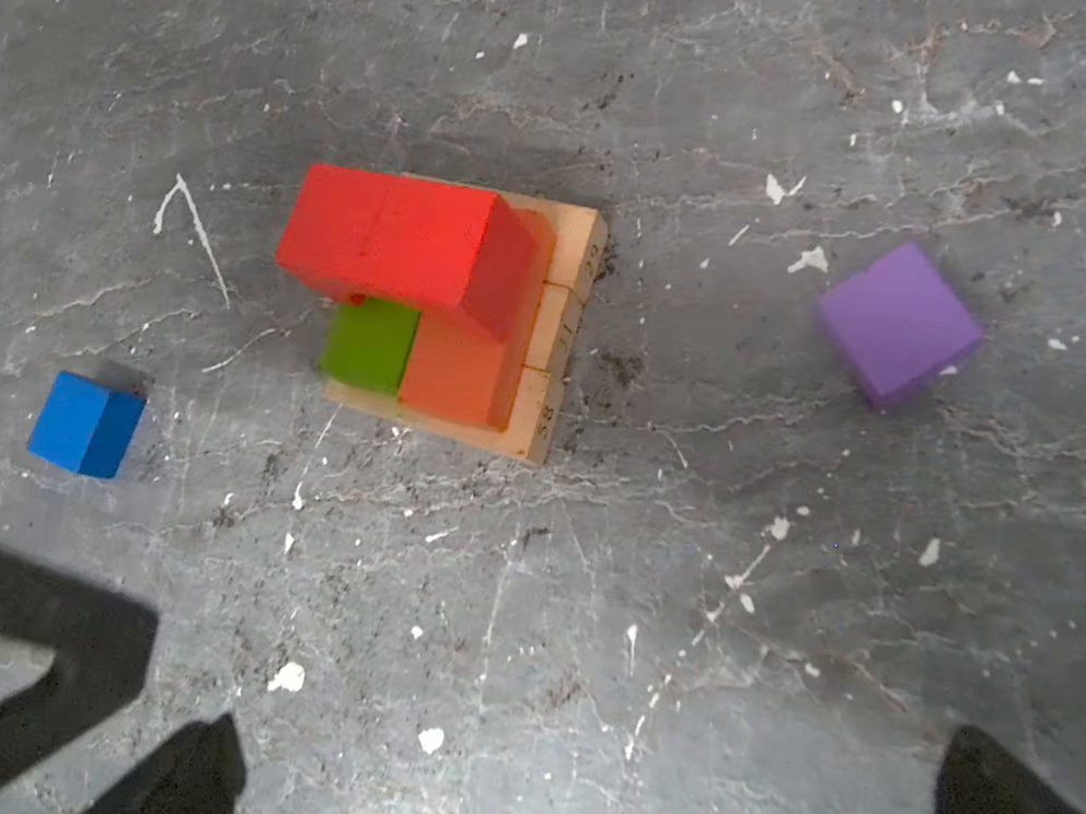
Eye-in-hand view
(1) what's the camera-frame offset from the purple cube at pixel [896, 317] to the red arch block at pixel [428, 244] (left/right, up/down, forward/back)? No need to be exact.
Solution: 12cm left; 2cm up; 0cm back
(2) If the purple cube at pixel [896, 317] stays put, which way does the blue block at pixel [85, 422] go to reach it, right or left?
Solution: Right
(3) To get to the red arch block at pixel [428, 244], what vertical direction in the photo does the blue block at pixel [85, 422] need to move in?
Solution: Up
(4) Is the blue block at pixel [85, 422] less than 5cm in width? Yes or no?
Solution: Yes
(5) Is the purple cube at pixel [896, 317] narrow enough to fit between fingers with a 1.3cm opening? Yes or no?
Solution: No
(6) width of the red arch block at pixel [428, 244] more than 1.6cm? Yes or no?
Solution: Yes
